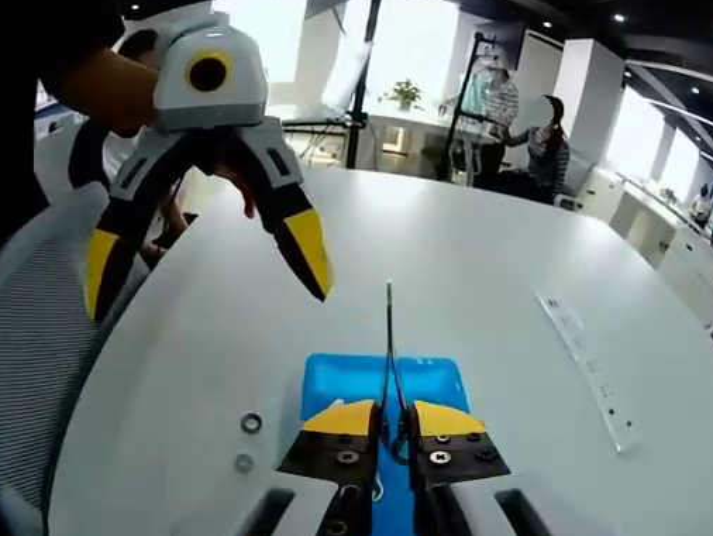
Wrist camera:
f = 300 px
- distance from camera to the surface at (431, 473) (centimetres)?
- About 6.2 centimetres
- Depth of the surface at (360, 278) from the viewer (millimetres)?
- About 394 millimetres
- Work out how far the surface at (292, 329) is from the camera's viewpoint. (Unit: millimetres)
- About 310 millimetres
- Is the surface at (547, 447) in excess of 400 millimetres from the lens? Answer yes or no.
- No
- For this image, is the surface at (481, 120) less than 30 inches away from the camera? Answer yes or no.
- No
